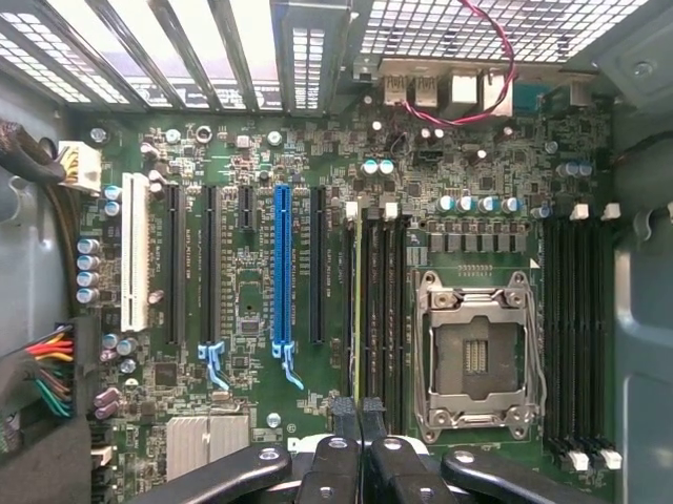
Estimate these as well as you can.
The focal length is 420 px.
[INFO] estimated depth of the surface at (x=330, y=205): 0.247 m
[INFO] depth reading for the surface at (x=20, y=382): 0.179 m
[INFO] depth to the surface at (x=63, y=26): 0.153 m
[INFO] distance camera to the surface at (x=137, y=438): 0.236 m
